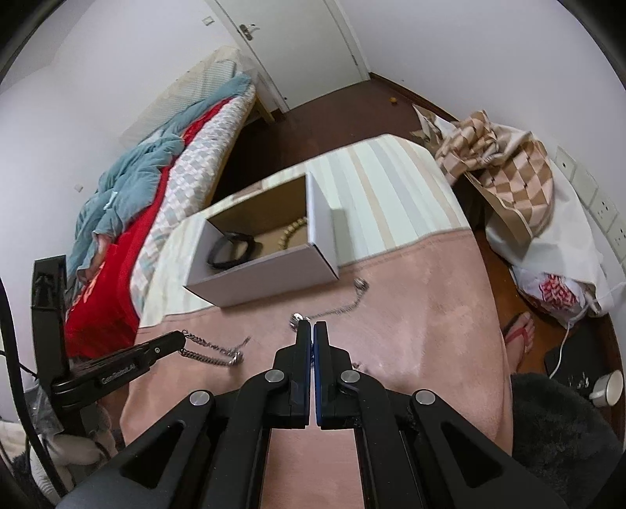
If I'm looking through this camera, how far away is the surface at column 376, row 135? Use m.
Depth: 1.194 meters.
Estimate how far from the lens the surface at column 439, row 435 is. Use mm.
It's about 48 millimeters away.
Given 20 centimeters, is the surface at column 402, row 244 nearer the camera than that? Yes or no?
No.
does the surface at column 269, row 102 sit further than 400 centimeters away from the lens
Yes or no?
No.
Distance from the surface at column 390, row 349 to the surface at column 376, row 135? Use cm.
It comes to 131.3 centimeters.
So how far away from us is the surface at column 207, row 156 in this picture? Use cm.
80.1 centimeters from the camera.
